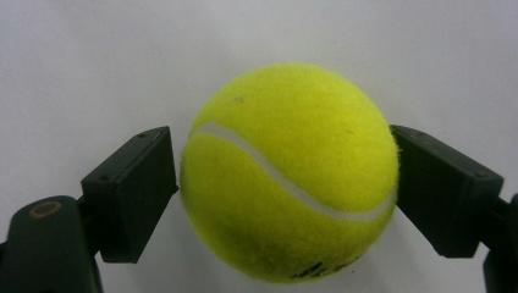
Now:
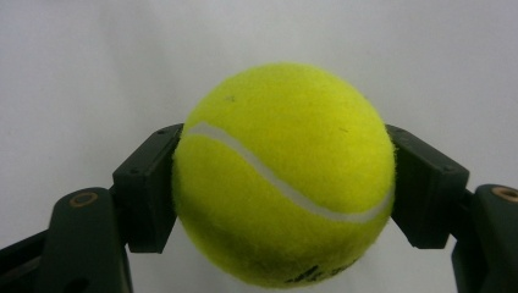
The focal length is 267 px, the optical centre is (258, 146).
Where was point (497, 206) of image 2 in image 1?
on the gripper
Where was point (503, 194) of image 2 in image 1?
on the gripper
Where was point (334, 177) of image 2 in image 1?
moved
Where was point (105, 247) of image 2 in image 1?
on the gripper
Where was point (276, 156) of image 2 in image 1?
moved
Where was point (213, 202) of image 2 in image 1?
moved
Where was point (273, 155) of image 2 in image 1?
moved
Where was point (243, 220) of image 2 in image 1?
moved
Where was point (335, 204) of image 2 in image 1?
moved
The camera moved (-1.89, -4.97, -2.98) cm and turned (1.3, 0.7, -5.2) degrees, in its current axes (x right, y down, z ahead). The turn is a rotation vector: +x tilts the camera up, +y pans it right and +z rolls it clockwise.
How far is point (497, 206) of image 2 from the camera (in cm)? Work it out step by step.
Same point in image 1: it moves with the camera, so can't triangulate
Estimated depth: about 6.2 cm
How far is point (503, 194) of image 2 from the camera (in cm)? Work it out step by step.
Same point in image 1: it moves with the camera, so can't triangulate
Estimated depth: about 6.6 cm
